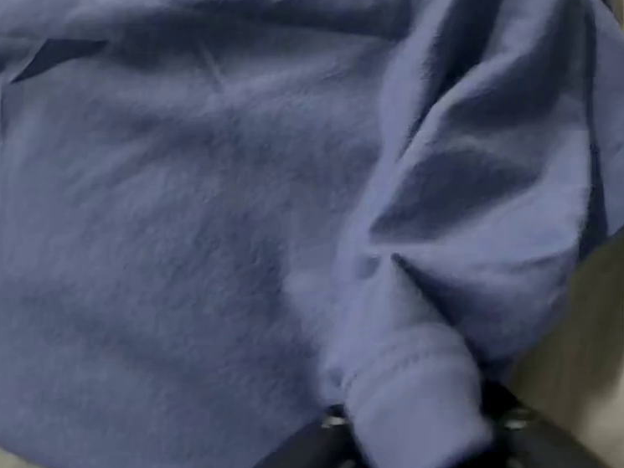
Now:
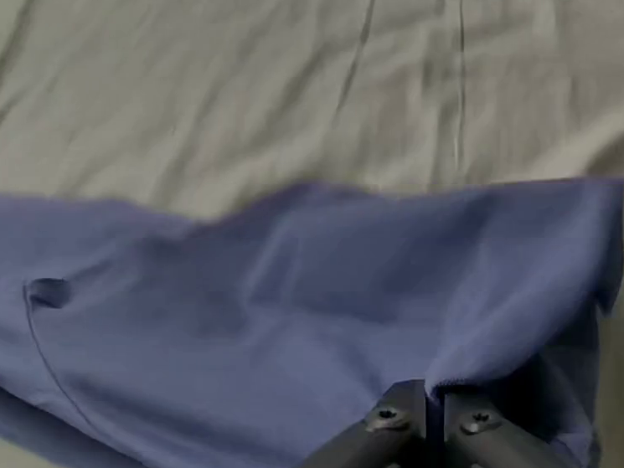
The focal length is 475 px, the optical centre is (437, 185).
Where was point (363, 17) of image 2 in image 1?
out of view
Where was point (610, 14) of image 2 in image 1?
out of view
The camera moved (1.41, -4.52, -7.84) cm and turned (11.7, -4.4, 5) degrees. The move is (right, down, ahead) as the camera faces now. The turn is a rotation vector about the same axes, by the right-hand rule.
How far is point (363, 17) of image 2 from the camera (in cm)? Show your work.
In image 1: out of view, so can't triangulate
Depth by eye ≈ 36.5 cm
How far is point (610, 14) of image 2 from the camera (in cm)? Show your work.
In image 1: out of view, so can't triangulate
Depth by eye ≈ 37.9 cm
